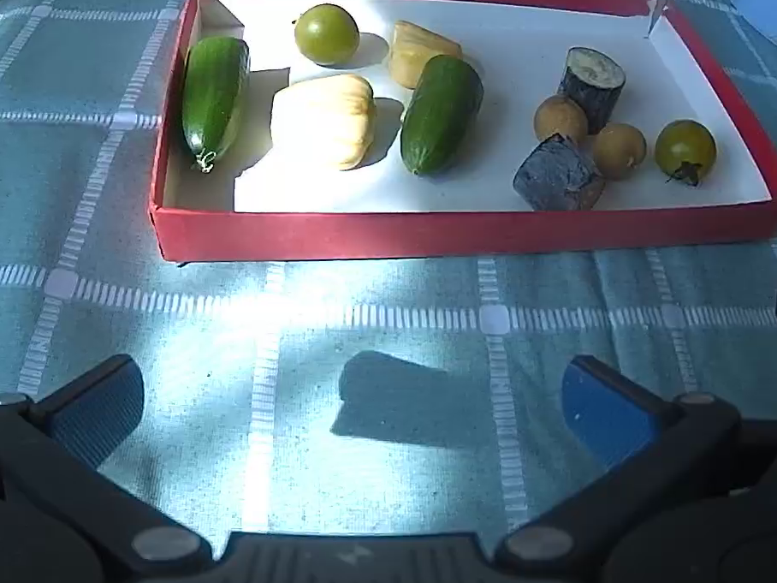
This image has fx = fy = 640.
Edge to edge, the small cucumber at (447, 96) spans 1.2 in.
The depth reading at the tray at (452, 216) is 9.8 in.
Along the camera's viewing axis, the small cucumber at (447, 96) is 11.6 in out.
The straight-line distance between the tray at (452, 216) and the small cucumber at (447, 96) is 2.8 in.
